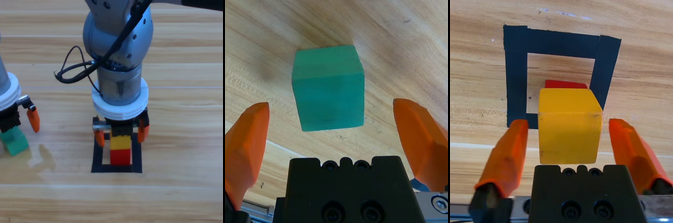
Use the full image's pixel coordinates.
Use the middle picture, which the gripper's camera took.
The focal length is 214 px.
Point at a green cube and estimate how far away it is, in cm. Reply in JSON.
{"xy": [328, 87], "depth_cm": 11.9}
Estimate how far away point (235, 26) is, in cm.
13.9
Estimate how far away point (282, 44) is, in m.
0.146
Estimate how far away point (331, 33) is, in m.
0.142
